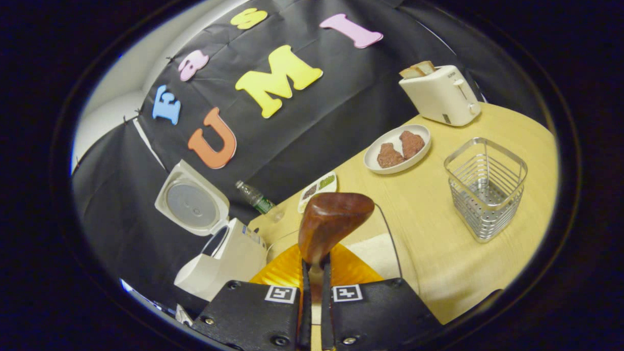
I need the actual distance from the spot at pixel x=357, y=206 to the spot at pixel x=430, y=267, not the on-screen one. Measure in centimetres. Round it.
It's about 19 cm.

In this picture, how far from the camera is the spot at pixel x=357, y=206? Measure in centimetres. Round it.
I'd estimate 8 cm.

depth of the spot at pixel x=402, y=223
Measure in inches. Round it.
It's 9 in away.

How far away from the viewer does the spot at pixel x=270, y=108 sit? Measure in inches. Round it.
The camera is 26 in from the spot at pixel x=270, y=108.

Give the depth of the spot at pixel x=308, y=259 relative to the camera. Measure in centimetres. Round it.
Around 10 cm.

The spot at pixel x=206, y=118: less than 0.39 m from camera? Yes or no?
no

